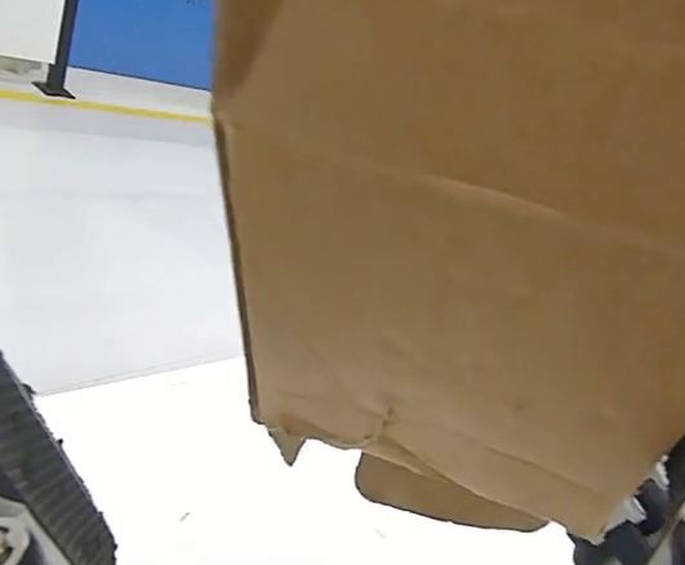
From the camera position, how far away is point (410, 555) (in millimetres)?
489

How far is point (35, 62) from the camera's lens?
2.92 meters

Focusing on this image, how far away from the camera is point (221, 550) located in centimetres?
43.1

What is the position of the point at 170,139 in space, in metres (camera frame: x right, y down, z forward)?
(-0.804, -0.666, 3.038)

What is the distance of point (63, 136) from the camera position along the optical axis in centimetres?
260.0

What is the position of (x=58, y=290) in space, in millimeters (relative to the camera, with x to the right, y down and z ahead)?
(-769, 24, 1729)

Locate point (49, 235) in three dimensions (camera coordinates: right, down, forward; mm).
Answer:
(-884, -140, 1942)

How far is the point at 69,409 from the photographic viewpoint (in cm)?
49.2

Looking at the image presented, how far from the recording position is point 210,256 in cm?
222.1

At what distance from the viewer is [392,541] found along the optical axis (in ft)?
1.63

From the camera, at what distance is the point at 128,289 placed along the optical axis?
185.6 cm

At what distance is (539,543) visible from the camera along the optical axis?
558 millimetres

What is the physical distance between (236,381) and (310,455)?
107 mm
